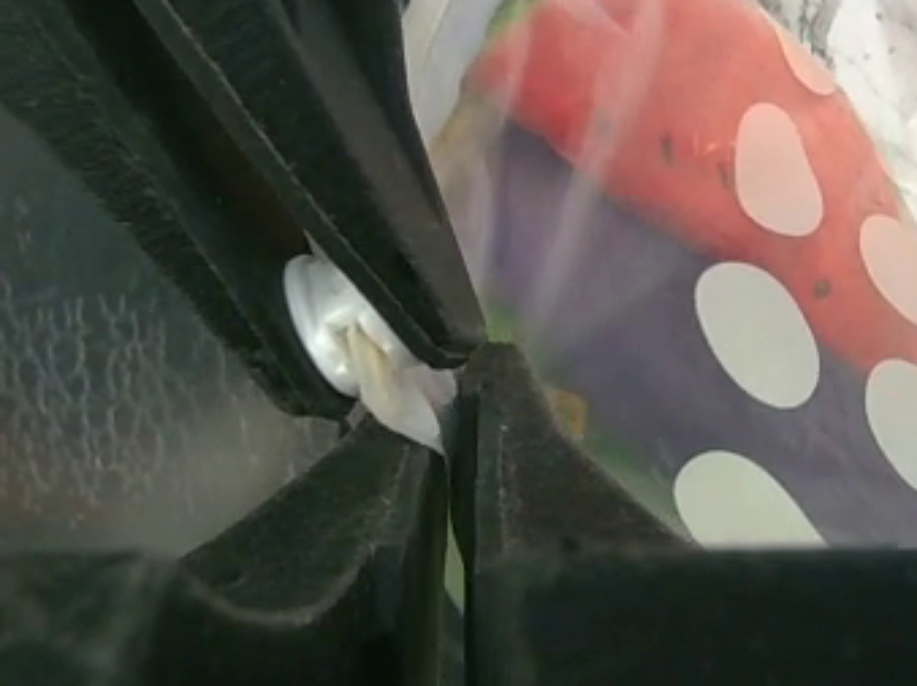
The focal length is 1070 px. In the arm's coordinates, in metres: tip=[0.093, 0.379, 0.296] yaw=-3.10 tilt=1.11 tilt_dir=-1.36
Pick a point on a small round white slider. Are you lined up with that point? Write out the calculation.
Small round white slider: at (354, 345)
Going straight down, the gripper lands at: (473, 363)
Offset right in the picture ≈ 0.005 m (as if seen from straight overhead; perspective puts the point's pixel left of the landing spot)
Offset up in the picture ≈ -0.002 m
Picture right, in the arm's axes = (cos(yaw), sin(yaw)) = (cos(-3.10), sin(-3.10)) = (-0.999, -0.042)
Picture up, in the arm's axes = (-sin(yaw), cos(yaw)) = (0.042, -0.999)
Move = offset right × picture right + offset up × picture up = 0.005 × (-0.999, -0.042) + (-0.002) × (0.042, -0.999) = (-0.005, 0.002) m
Target = tip + move = (0.093, 0.379) + (-0.005, 0.002) = (0.088, 0.381) m
Distance to move = √((-0.005)² + 0.002²) = 0.005 m
Lined up (within 0.02 m)? 0.005 < 0.02, so yes
